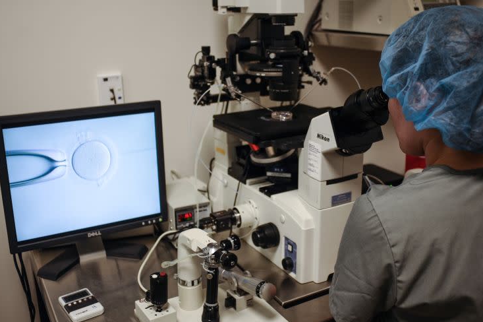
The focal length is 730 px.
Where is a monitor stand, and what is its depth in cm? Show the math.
Pixel: (89, 255)
Endpoints: (38, 270), (145, 245)
Size in pixels = √((145 − 38)² + (270 − 245)²) = 110 px
Physical size ≈ 26.8 cm
Distance = focal length × physical size ÷ size in pixels = 730 × 26.8 ÷ 110 = 177.9 cm
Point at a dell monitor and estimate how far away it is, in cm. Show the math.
Pixel: (80, 173)
Endpoints: (1, 192), (162, 152)
Size in pixels = √((162 − 1)² + (192 − 152)²) = 166 px
Physical size ≈ 38.2 cm
Distance = focal length × physical size ÷ size in pixels = 730 × 38.2 ÷ 166 = 168.0 cm
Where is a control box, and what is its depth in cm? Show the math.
Pixel: (186, 204)
Endpoints: (183, 228), (188, 178)
Size in pixels = √((188 − 183)² + (228 − 178)²) = 50 px
Physical size ≈ 12.8 cm
Distance = focal length × physical size ÷ size in pixels = 730 × 12.8 ÷ 50 = 186.9 cm
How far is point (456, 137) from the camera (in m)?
1.243
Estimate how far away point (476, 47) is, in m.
1.199
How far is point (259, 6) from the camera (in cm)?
169.7
